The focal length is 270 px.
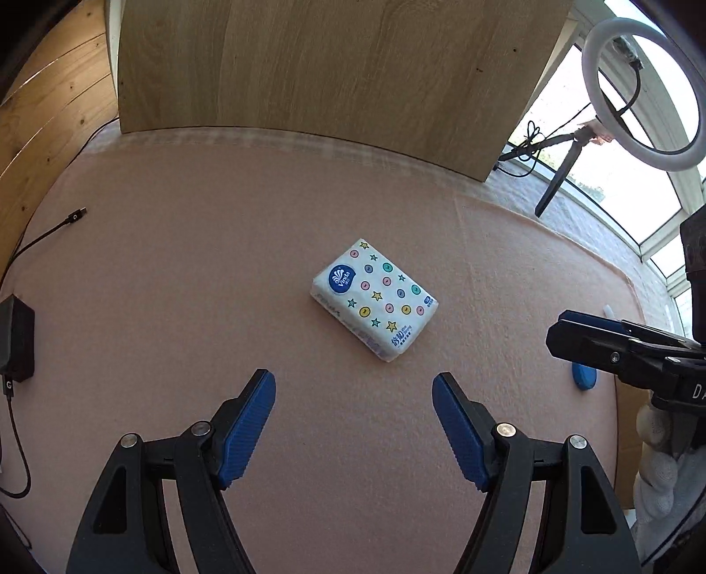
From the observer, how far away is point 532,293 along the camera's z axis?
263 mm

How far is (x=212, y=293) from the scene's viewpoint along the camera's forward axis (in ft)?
0.580

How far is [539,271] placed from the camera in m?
0.285

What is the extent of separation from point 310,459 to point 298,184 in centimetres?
23.2

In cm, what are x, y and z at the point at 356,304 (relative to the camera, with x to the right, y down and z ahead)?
(0.1, 0.1, 17.4)

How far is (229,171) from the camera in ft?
0.753

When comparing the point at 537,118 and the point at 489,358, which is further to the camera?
the point at 537,118

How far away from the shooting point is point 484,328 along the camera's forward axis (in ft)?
0.732

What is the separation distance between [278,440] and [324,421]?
32mm

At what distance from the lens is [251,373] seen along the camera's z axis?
162 millimetres

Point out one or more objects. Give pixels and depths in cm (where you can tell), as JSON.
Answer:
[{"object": "pink felt mat", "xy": [176, 265], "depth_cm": 17.7}, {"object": "black adapter", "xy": [16, 337]}, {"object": "ring light tripod", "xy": [560, 172]}, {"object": "white tissue pack", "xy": [374, 298], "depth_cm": 17.6}, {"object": "large wooden board", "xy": [309, 66]}]

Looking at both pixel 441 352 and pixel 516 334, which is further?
pixel 516 334

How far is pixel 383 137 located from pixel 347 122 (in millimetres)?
51

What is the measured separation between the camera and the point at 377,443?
162 mm

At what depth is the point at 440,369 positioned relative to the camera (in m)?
0.196

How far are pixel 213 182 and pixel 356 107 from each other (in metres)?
0.190

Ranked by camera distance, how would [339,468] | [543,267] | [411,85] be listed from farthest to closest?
[543,267], [411,85], [339,468]

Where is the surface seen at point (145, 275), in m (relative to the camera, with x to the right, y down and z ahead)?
(-0.164, -0.021, 0.166)
